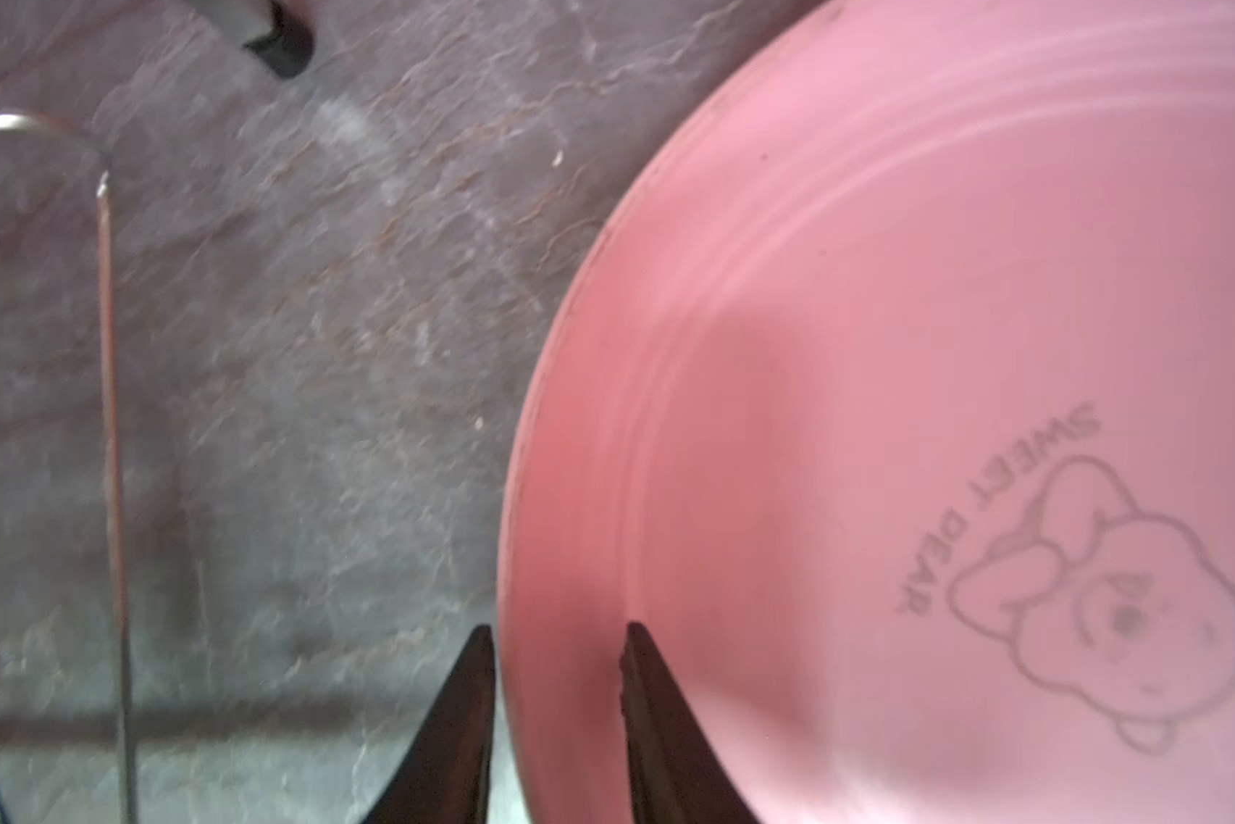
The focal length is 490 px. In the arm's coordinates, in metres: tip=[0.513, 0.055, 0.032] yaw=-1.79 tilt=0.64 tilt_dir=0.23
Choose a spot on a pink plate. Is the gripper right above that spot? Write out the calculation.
Pink plate: at (886, 454)
Going straight down, the gripper lands at: (564, 630)
Error right in the picture ~ 0.063 m
Error up in the picture ~ 0.036 m
Picture right, in the arm's axes = (cos(yaw), sin(yaw)) = (cos(-1.79), sin(-1.79)) = (-0.217, -0.976)
Picture up, in the arm's axes = (-sin(yaw), cos(yaw)) = (0.976, -0.217)
Move = error right * picture right + error up * picture up = 0.063 * (-0.217, -0.976) + 0.036 * (0.976, -0.217) = (0.021, -0.069) m
New position = tip + move = (0.513, 0.055) + (0.021, -0.069) = (0.534, -0.014) m
Distance to move = sqrt(0.021**2 + (-0.069)**2) = 0.072 m
Lined up (within 0.02 m)? 0.072 >= 0.02, so no
